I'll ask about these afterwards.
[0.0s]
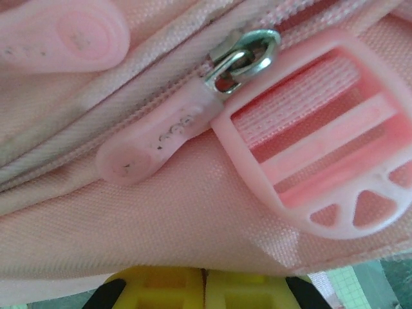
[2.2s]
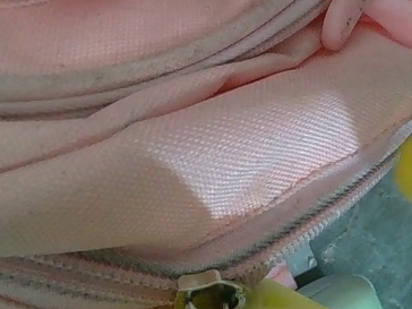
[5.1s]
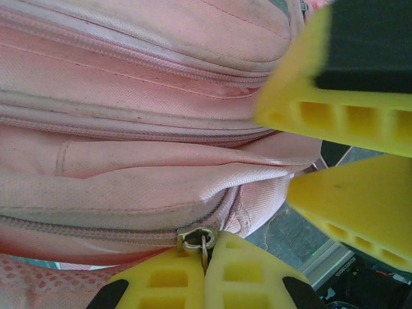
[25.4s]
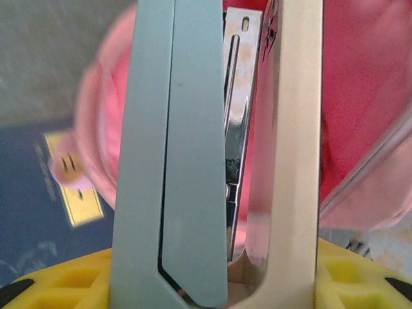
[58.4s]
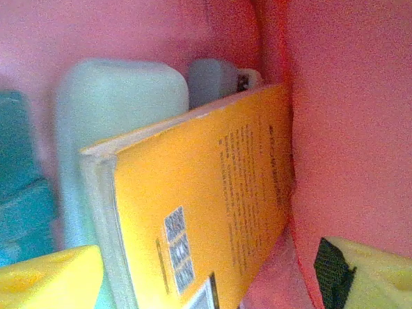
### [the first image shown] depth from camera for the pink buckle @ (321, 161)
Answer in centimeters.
The distance between the lens and the pink buckle @ (321, 161) is 6.6 cm.

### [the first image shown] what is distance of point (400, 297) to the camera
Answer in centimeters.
Measured from the camera, point (400, 297) is 17.1 cm away.

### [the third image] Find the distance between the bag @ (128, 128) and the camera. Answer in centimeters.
In camera coordinates, the bag @ (128, 128) has a depth of 9.3 cm.

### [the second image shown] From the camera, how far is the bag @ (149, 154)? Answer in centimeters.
From the lens, the bag @ (149, 154) is about 7.2 cm away.

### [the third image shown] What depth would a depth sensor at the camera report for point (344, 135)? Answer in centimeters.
The range from the camera to point (344, 135) is 6.7 cm.

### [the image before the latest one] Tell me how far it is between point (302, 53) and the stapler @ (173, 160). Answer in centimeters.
In the real scene, point (302, 53) and the stapler @ (173, 160) are separated by 4.4 cm, point to point.

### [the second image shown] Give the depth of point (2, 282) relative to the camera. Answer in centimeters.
The z-distance from the camera to point (2, 282) is 7.7 cm.

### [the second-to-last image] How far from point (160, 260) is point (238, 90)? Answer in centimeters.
Going straight from point (238, 90) to point (160, 260) covers 6.2 cm.

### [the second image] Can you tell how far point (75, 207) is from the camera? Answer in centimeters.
Along the camera's viewing axis, point (75, 207) is 7.2 cm out.

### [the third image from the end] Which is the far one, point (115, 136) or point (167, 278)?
Out of point (115, 136) and point (167, 278), the one further from the camera is point (115, 136).

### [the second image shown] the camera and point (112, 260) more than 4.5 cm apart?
Yes

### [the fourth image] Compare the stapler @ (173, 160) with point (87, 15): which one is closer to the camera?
The stapler @ (173, 160) and point (87, 15) differ in depth, and the closer of them is the stapler @ (173, 160).

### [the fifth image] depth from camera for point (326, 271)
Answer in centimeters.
Point (326, 271) lies at roughly 8.6 cm from the camera.

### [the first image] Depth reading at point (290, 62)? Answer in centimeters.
From the lens, point (290, 62) is about 6.6 cm away.

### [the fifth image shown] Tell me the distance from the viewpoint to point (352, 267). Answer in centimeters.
The camera sees point (352, 267) at a depth of 7.2 cm.

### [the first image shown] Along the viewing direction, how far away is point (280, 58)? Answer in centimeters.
The range from the camera to point (280, 58) is 6.7 cm.

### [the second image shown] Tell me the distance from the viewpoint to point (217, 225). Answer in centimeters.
The range from the camera to point (217, 225) is 7.7 cm.

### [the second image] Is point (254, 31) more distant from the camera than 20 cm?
No

